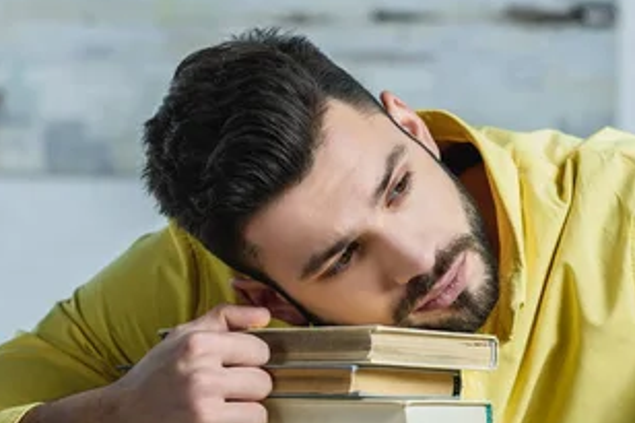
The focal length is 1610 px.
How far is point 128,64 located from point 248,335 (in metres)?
1.82

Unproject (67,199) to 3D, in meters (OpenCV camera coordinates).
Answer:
(-0.48, -0.02, 3.06)

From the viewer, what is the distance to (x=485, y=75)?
3.00 metres

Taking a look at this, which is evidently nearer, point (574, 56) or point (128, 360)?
point (128, 360)

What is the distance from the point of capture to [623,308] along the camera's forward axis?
5.21 ft

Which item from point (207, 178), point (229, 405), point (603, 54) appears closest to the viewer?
point (229, 405)

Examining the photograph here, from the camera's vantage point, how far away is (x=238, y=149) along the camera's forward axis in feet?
4.94

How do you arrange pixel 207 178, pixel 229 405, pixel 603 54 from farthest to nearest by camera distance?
pixel 603 54 > pixel 207 178 > pixel 229 405

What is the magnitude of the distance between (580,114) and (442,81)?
0.26m

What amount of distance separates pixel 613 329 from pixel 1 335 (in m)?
1.73

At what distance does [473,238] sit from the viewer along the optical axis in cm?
157

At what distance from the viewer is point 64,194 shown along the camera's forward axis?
10.0ft

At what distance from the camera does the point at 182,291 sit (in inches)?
69.5

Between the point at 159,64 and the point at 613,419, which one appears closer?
the point at 613,419

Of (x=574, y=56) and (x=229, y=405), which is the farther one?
(x=574, y=56)

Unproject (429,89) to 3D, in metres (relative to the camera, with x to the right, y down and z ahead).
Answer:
(0.21, -0.23, 3.01)

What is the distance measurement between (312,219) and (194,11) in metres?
1.61

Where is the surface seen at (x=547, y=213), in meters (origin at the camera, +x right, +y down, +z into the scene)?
(0.23, 0.00, 1.63)

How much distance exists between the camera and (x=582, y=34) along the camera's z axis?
299 cm

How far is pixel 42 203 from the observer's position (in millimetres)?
3056

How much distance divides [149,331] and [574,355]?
471mm

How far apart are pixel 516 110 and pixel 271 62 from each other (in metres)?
1.48

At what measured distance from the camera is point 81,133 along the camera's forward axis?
3059 mm
